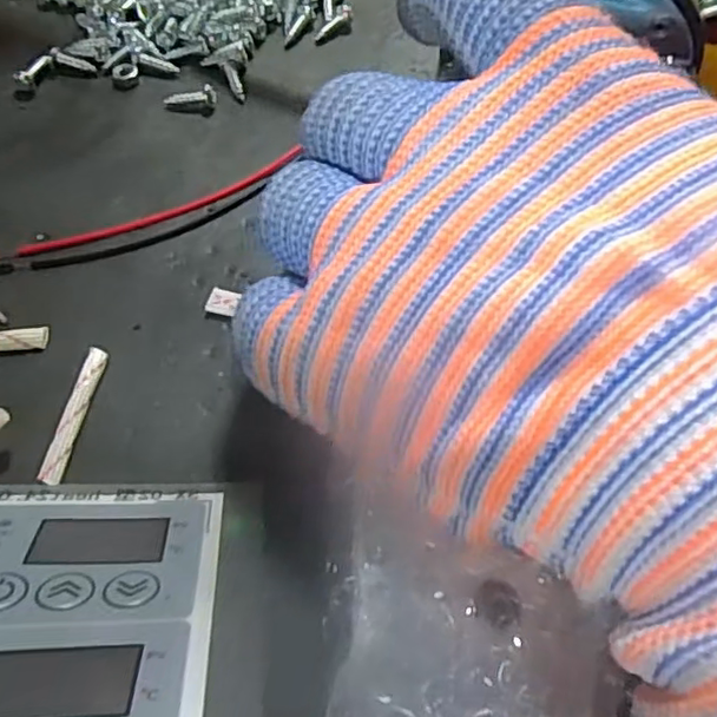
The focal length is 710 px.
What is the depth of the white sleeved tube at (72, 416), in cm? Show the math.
Edges: (100, 348), (46, 485)
Actual span ≈ 3.1 cm
Span in the image = √((100 − 46)² + (485 − 348)²) = 147 px
Distance from the camera = focal length × actual span ÷ span in the image = 710 × 3.1 ÷ 147 = 15.0 cm
